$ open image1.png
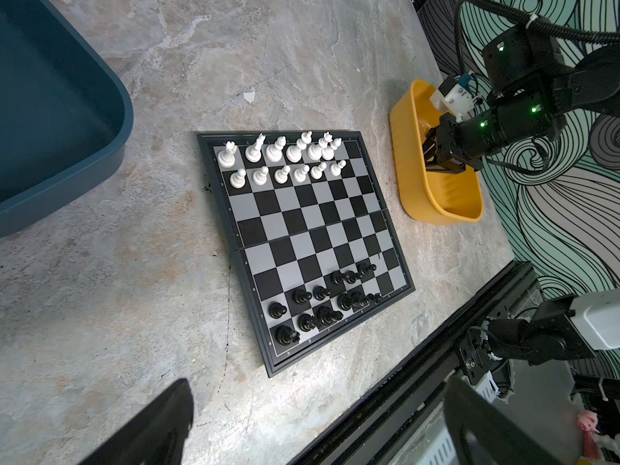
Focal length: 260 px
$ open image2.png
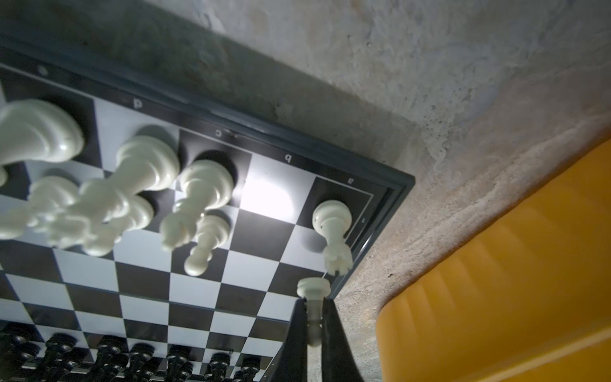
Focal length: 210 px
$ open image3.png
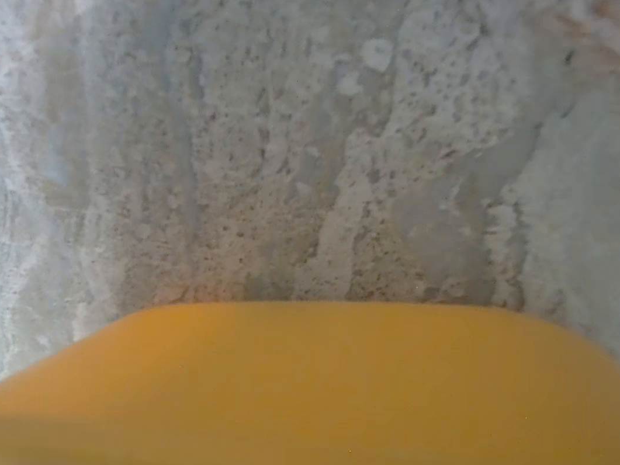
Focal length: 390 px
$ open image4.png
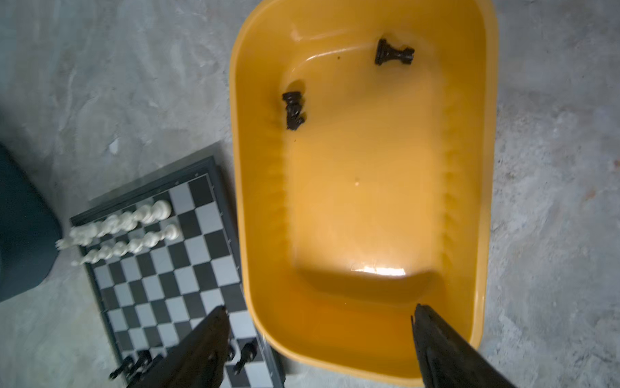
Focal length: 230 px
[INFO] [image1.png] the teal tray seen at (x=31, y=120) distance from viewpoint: 9.2 inches
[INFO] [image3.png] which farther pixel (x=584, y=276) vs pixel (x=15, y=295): Pixel (x=15, y=295)
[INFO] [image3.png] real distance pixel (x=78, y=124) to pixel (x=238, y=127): 1.7 inches
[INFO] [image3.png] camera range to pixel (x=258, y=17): 3.4 inches
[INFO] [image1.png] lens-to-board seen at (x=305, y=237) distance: 12.5 inches
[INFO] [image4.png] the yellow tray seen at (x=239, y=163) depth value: 6.8 inches
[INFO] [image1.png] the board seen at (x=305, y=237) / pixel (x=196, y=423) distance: 7.9 inches
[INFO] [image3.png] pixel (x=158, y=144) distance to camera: 3.8 inches
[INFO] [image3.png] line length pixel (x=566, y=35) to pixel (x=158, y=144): 3.5 inches
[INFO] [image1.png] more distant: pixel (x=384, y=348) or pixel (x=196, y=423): Pixel (x=384, y=348)
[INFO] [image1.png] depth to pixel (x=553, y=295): 25.3 inches
